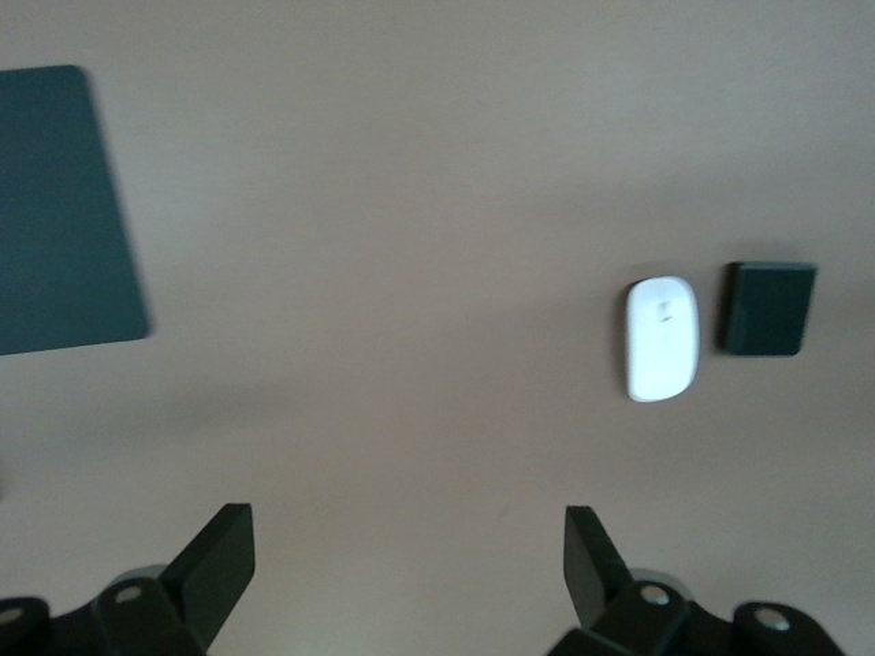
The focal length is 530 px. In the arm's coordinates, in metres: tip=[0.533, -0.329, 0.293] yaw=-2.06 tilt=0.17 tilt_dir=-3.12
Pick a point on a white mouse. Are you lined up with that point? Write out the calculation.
White mouse: pixel (661, 306)
Going straight down, the gripper lands at: (400, 326)
Error right in the image ≈ 0.222 m
Error up in the image ≈ 0.014 m
Image right, in the arm's axes = (cos(yaw), sin(yaw)) = (cos(-2.06), sin(-2.06)) = (-0.470, -0.883)
Image up, in the arm's axes = (-sin(yaw), cos(yaw)) = (0.883, -0.470)
Move = error right × image right + error up × image up = 0.222 × (-0.470, -0.883) + 0.014 × (0.883, -0.470) = (-0.092, -0.203) m
New position = tip + move = (0.533, -0.329) + (-0.092, -0.203) = (0.441, -0.532) m
Length of the move = √((-0.092)² + (-0.203)²) = 0.223 m
Lined up (within 0.02 m)? 0.223 ≥ 0.02, so no
